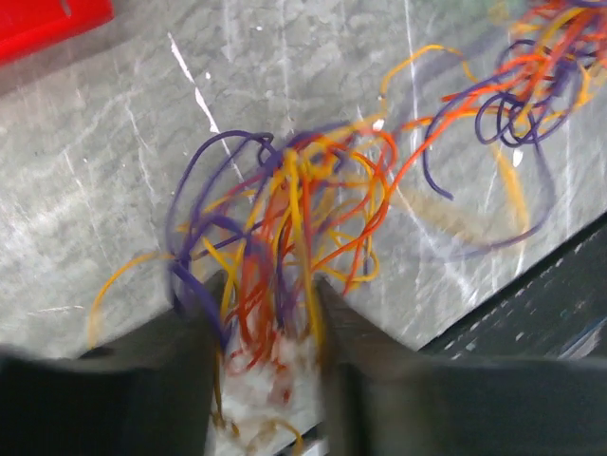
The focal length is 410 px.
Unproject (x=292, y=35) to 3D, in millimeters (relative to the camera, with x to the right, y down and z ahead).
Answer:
(-6, -99, 211)

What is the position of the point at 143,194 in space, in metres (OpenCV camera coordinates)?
(-0.075, -0.016, 0.190)

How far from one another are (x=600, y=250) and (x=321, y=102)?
0.797 feet

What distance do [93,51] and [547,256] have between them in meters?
0.306

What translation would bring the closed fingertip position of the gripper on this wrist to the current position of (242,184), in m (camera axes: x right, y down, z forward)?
(-0.019, -0.040, 0.058)

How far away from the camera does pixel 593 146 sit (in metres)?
0.299

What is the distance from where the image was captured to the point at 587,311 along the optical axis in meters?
0.306

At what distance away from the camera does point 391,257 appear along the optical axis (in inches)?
9.55

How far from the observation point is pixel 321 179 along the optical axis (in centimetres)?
22.1

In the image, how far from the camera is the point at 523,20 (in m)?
0.267

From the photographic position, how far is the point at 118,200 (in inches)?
7.30

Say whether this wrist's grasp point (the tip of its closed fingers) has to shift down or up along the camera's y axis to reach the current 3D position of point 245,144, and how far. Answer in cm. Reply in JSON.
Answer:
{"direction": "up", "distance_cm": 6.0}

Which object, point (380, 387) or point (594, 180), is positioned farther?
point (594, 180)

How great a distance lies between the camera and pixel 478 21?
0.254 m

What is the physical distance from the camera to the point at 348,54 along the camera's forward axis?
8.80 inches

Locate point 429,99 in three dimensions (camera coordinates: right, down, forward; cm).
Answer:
(7.4, -7.6, 24.4)

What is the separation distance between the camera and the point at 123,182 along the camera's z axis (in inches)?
7.32

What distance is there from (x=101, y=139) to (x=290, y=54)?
102 millimetres

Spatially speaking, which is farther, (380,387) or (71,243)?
(71,243)

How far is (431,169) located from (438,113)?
0.110ft

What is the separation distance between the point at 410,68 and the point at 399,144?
0.044 m

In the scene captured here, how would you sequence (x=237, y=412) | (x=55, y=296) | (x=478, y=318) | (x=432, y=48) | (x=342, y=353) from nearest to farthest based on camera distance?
(x=342, y=353) < (x=55, y=296) < (x=237, y=412) < (x=432, y=48) < (x=478, y=318)

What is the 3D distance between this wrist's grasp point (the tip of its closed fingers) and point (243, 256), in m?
0.060

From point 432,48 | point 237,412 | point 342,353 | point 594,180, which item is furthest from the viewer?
point 594,180

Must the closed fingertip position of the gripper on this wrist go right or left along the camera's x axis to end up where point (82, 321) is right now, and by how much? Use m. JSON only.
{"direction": "left", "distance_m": 0.090}

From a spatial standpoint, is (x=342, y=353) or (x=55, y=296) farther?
(x=55, y=296)

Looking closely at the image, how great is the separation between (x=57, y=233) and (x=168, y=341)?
12.8 centimetres
